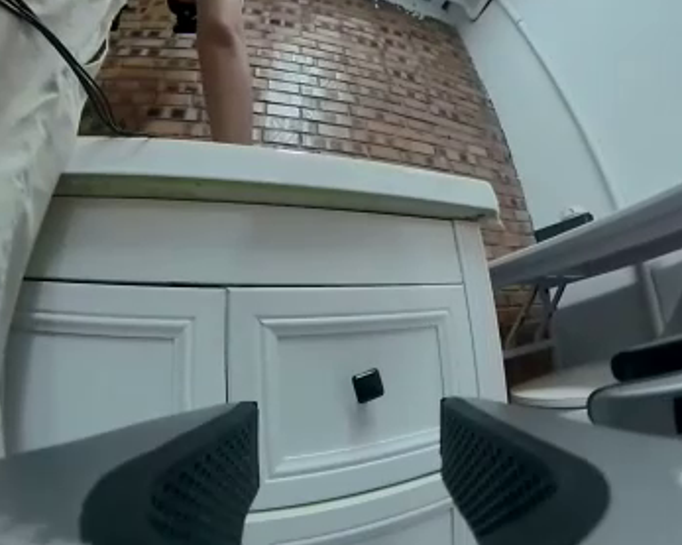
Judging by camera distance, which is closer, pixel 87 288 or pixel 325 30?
pixel 87 288

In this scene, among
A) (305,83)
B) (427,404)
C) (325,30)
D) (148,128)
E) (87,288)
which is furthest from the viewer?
(325,30)

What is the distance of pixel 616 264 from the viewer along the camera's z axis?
65.1 centimetres

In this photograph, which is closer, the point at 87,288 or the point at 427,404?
the point at 87,288

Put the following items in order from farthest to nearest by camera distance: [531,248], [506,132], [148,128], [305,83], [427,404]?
[506,132], [305,83], [148,128], [531,248], [427,404]

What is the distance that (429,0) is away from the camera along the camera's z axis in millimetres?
1491

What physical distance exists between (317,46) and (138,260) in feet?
4.18

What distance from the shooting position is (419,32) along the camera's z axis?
1361mm

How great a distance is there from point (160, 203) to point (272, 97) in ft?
2.81

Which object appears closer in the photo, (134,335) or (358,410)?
(134,335)

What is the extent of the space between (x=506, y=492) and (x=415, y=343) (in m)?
0.29

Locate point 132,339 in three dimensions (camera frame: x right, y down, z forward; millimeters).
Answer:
(-199, 68, 250)

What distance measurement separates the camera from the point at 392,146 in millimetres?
1036

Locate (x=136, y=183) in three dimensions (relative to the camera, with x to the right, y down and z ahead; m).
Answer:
(-0.210, -0.087, 0.260)

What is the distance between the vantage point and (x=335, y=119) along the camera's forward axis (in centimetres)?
99.1

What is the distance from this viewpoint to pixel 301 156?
31.2 centimetres

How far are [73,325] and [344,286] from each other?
285 millimetres

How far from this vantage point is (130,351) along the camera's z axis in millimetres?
247

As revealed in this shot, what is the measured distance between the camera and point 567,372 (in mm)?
707

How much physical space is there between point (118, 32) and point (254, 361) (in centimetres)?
145.2

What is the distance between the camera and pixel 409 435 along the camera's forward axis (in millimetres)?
310

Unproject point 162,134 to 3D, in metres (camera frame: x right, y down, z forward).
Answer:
(-0.563, -0.423, 0.786)

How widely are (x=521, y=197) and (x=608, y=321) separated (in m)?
0.65
